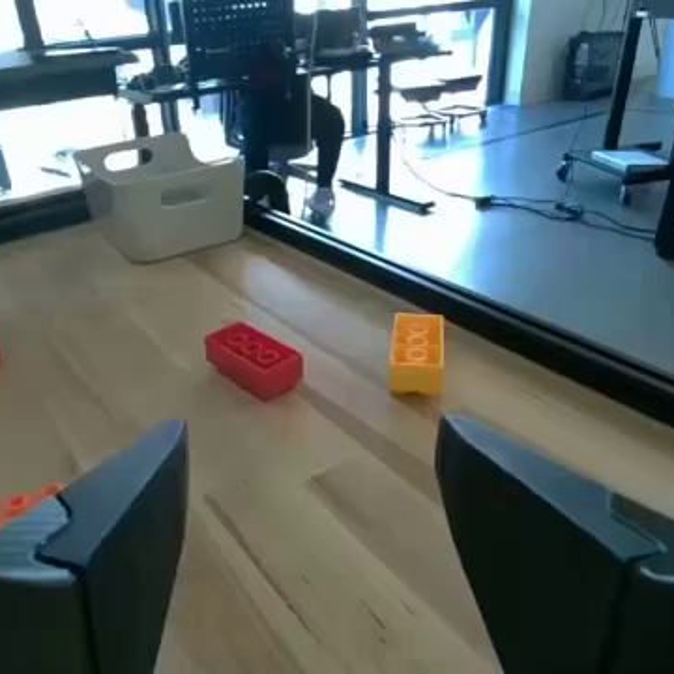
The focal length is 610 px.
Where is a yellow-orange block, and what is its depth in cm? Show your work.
Location: (414, 358)
Edge pixels: (390, 354), (442, 354)
Size in pixels = 442 - 390 = 52 px
Physical size: about 3.1 cm
Depth = focal length * physical size / size in pixels = 610 * 3.1 / 52 = 36.4 cm
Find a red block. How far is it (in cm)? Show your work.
Location: (248, 356)
Edge pixels: (237, 384), (267, 336)
Size in pixels = sqrt((267 - 237)^2 + (384 - 336)^2) = 57 px
Physical size: about 3.6 cm
Depth = focal length * physical size / size in pixels = 610 * 3.6 / 57 = 38.5 cm
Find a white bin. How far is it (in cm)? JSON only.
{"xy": [165, 205], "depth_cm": 57.4}
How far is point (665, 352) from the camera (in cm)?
187.3
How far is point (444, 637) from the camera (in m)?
0.232
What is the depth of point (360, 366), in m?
0.403
